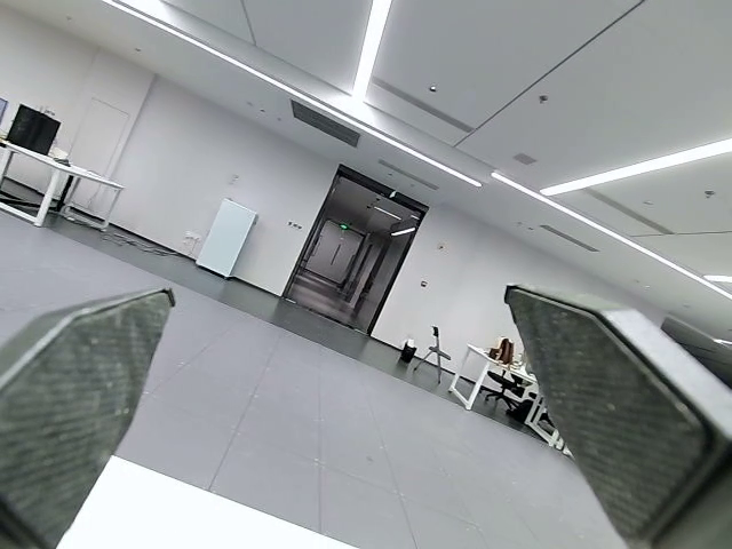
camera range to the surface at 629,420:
2.2 inches.
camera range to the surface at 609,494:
2.4 inches.
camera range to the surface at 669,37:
66.4 inches.
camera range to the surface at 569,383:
2.8 inches.
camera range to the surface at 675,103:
79.8 inches.
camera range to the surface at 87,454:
2.5 inches.
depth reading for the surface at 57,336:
2.2 inches.
